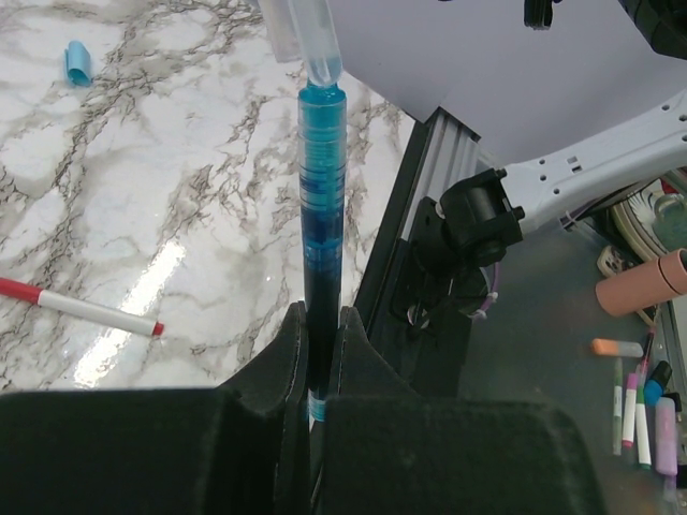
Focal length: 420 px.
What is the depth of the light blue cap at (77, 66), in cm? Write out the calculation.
Real span ≈ 4.4 cm
Opposite edges: (77, 41), (77, 85)
Span in pixels = 85 - 41 = 44 px
Depth = focal length * real span / span in pixels = 420 * 4.4 / 44 = 42.0 cm
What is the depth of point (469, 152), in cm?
70.9
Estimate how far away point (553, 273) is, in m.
0.671
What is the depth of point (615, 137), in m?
0.386
